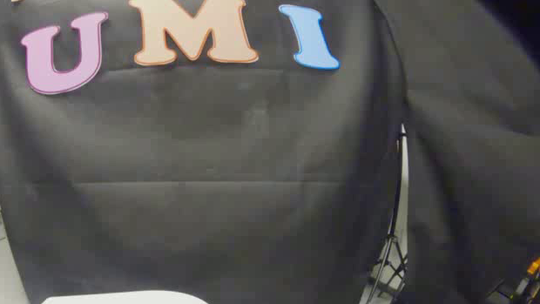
The distance between the lens and point (203, 247) is 726 millimeters.
From the look of it, point (358, 151) is 886 millimeters from the camera.
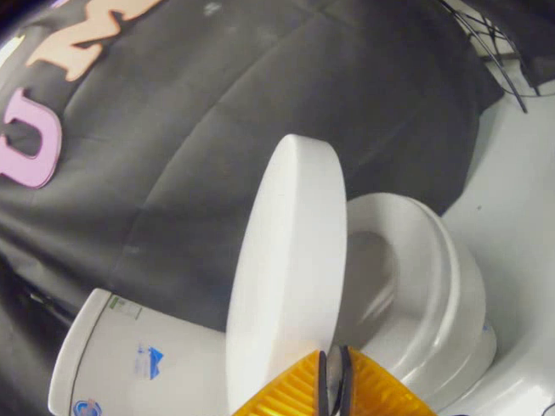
The distance between the lens and point (291, 302) is 134 millimeters.
From the look of it, point (144, 207) is 645 millimeters from the camera.
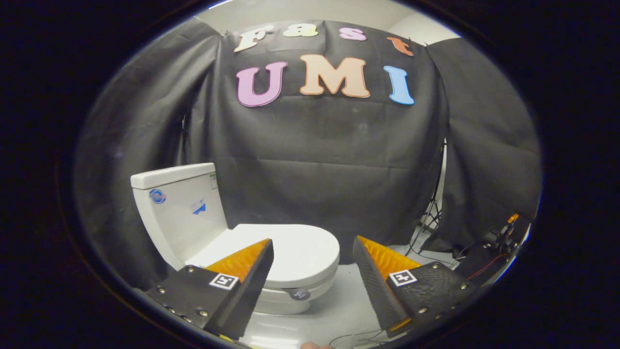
The distance between the lens and point (188, 147) is 656 millimeters.
From the look of it, point (376, 94) is 663 millimeters from the camera.
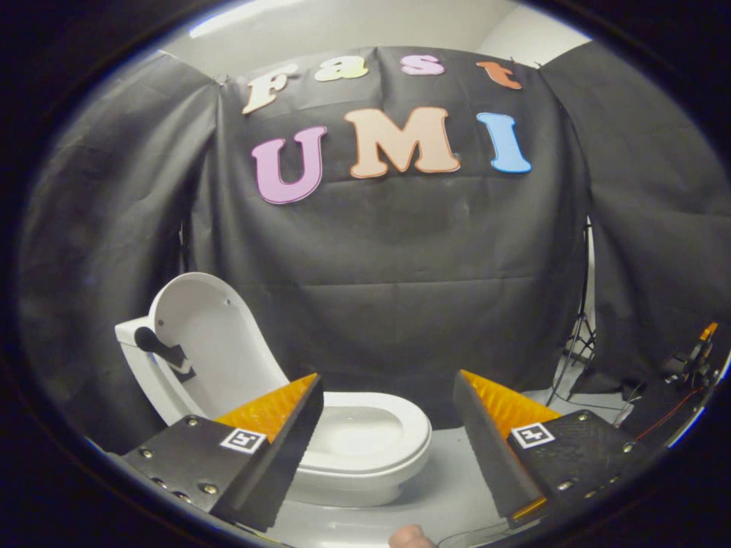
The distance between the lens and point (276, 126) is 785 millimeters.
From the look of it, point (330, 135) is 749 millimeters from the camera.
